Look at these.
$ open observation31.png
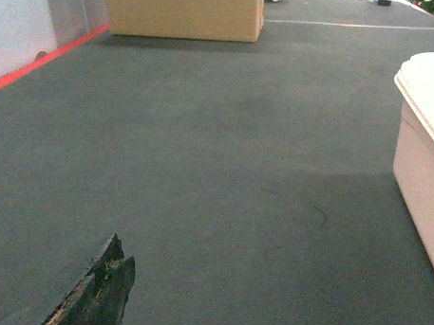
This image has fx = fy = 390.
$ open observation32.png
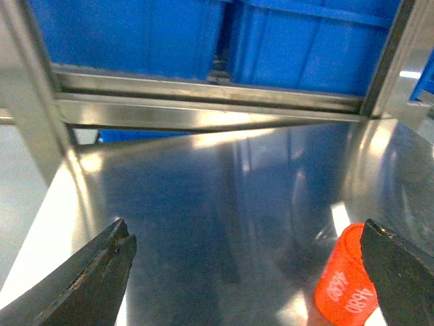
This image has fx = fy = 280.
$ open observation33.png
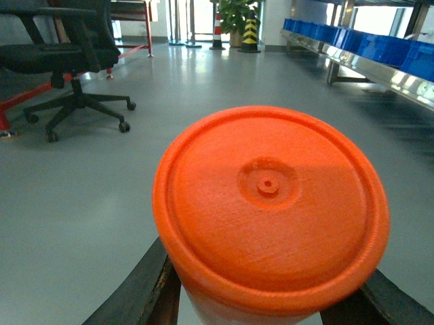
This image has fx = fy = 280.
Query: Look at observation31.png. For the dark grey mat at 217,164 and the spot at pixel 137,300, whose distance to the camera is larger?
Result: The dark grey mat at 217,164
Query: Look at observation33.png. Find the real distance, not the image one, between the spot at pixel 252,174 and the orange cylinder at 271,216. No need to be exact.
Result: Around 1 cm
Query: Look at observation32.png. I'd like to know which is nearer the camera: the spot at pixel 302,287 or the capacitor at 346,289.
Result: The capacitor at 346,289
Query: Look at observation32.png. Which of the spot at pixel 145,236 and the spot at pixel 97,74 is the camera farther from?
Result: The spot at pixel 97,74
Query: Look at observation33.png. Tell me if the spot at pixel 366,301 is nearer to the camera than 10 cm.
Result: Yes
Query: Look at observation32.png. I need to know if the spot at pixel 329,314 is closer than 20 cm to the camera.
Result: No
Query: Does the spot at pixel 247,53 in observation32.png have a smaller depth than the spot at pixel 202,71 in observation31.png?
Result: Yes
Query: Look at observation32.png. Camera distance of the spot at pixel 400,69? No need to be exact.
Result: Around 50 cm
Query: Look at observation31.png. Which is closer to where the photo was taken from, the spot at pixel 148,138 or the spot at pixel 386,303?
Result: The spot at pixel 386,303
